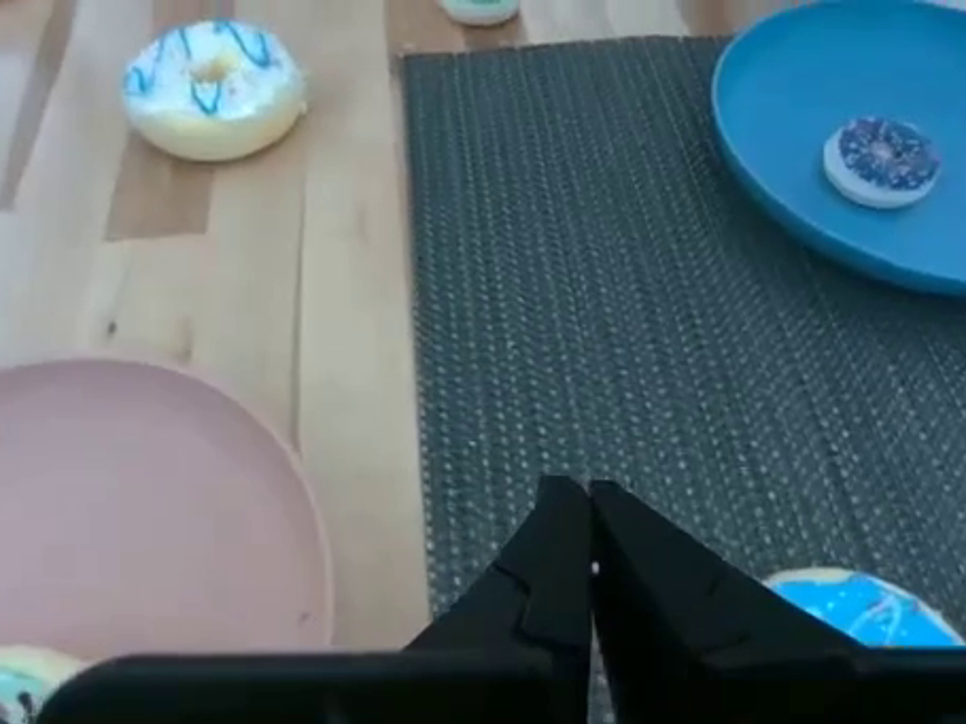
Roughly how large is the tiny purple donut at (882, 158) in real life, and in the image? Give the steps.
Physical span ~ 5.0 cm
Edge pixels: (825, 148), (935, 179)
Span in pixels = sqrt((935 - 825)**2 + (179 - 148)**2) = 114 px
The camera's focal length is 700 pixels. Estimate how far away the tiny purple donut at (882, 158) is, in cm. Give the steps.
Distance = focal length * physical span / span in pixels = 700 * 5.0 / 114 = 30.7 cm
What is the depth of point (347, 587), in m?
0.231
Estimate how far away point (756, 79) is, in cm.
35.4
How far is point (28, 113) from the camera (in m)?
0.354
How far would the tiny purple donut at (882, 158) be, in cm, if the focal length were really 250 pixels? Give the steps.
Distance = focal length * physical span / span in pixels = 250 * 5.0 / 114 = 11.0 cm
